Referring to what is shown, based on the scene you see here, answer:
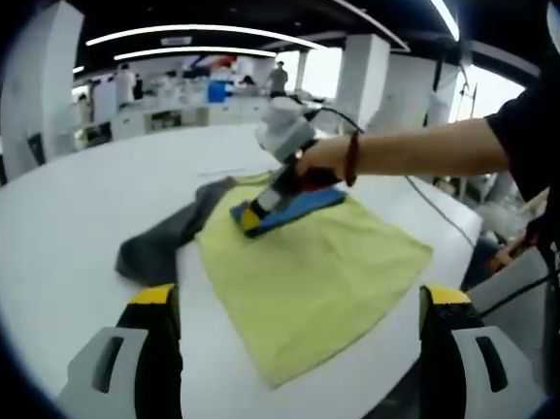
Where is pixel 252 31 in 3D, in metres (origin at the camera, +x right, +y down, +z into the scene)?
(-0.827, -4.514, 3.778)

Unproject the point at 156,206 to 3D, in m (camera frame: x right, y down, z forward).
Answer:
(-0.260, -0.005, 0.378)

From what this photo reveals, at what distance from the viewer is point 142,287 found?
8.73 inches

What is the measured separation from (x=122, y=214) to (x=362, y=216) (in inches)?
20.05

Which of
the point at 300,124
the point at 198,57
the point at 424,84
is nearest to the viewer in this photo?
the point at 300,124

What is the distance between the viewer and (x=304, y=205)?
16.69 inches

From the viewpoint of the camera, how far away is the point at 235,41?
15.569ft

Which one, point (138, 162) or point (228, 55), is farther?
point (228, 55)

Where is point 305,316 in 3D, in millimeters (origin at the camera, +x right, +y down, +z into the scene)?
(28, 130, 224)

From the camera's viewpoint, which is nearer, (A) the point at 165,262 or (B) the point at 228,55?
(A) the point at 165,262

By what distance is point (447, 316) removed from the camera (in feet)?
0.197

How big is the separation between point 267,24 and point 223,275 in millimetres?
5877

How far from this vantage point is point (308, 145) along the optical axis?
0.887 feet

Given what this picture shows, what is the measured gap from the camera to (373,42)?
2921mm

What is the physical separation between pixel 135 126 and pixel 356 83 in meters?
4.171

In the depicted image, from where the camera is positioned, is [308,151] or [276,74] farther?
[276,74]

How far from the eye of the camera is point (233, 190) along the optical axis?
45.0 centimetres

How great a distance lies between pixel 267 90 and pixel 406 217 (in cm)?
493.8

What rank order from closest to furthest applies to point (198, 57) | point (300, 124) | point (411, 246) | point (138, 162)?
1. point (300, 124)
2. point (411, 246)
3. point (138, 162)
4. point (198, 57)

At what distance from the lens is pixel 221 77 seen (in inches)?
205.29

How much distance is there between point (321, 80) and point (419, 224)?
586.9 centimetres

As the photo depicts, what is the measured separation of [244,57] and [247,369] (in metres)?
7.130

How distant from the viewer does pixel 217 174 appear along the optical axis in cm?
52.1
